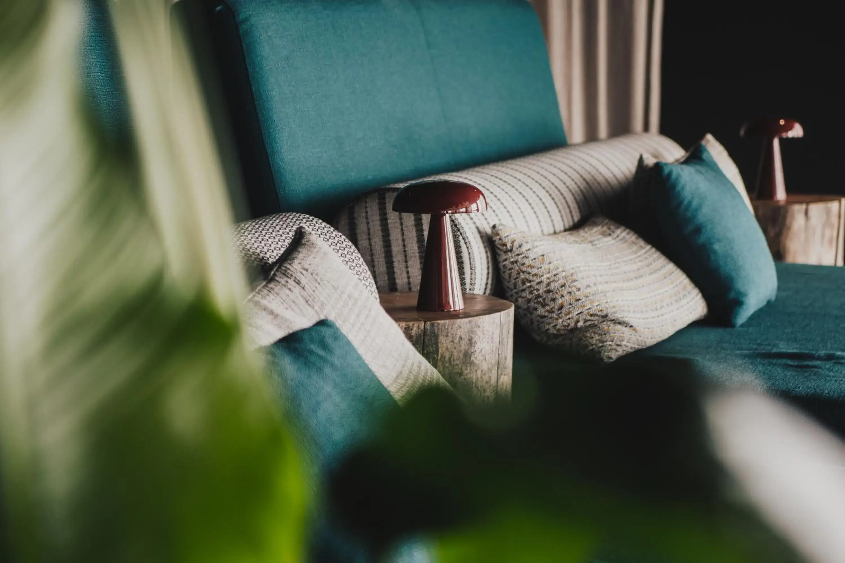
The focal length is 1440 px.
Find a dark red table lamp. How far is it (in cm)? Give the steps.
Location: (440, 237)
Edge pixels: (440, 180), (440, 310)
Size in pixels = 310 - 180 = 130 px
Actual size ≈ 27.4 cm
Depth = focal length * actual size / size in pixels = 1440 * 27.4 / 130 = 303.5 cm
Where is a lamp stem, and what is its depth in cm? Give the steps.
Location: (440, 269)
Edge pixels: (439, 214), (440, 310)
Size in pixels = sqrt((440 - 439)^2 + (310 - 214)^2) = 96 px
Actual size ≈ 20.4 cm
Depth = focal length * actual size / size in pixels = 1440 * 20.4 / 96 = 306.0 cm
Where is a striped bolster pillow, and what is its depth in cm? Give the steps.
Location: (509, 202)
Edge pixels: (362, 255), (682, 149)
Size in pixels = sqrt((682 - 362)^2 + (255 - 149)^2) = 337 px
Actual size ≈ 81.5 cm
Depth = focal length * actual size / size in pixels = 1440 * 81.5 / 337 = 348.2 cm
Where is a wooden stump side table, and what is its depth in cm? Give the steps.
Location: (461, 343)
Edge pixels: (378, 294), (512, 375)
Size in pixels = sqrt((512 - 378)^2 + (375 - 294)^2) = 157 px
Actual size ≈ 32.3 cm
Depth = focal length * actual size / size in pixels = 1440 * 32.3 / 157 = 296.3 cm
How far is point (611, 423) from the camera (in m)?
1.277
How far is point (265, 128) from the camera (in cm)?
328.3
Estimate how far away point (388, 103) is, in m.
3.685
